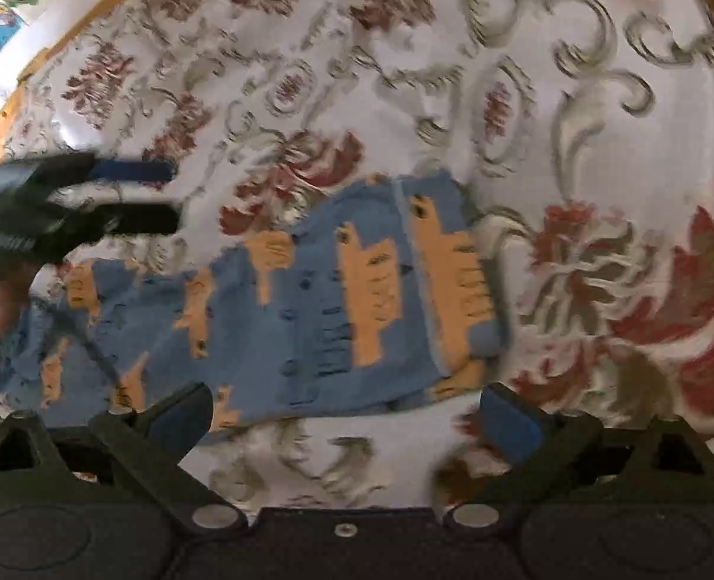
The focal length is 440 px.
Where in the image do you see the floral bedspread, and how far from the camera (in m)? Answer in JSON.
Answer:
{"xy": [609, 122], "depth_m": 0.173}

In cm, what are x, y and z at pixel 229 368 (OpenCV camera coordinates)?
(-9.3, 5.8, 31.2)

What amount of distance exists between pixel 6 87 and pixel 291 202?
1.18 m

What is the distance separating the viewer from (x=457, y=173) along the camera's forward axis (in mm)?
276

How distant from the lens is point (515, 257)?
21.5cm

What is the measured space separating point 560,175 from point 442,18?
238 millimetres

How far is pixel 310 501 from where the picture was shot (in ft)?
0.72

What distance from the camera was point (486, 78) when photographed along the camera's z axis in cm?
25.9

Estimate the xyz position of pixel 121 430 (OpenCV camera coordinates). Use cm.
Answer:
(-4.5, 2.7, 7.4)

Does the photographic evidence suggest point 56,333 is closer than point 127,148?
Yes

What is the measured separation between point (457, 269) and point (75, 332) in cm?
42.3

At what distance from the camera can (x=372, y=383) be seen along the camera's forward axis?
0.23 m

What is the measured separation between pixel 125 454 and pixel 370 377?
17.9 centimetres

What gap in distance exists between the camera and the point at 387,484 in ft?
0.60

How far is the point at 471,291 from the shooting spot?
0.23m

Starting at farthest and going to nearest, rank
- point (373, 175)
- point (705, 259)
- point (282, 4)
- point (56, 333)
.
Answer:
point (282, 4)
point (56, 333)
point (373, 175)
point (705, 259)

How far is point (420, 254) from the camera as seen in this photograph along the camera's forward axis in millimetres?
259

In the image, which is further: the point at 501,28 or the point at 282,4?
the point at 282,4
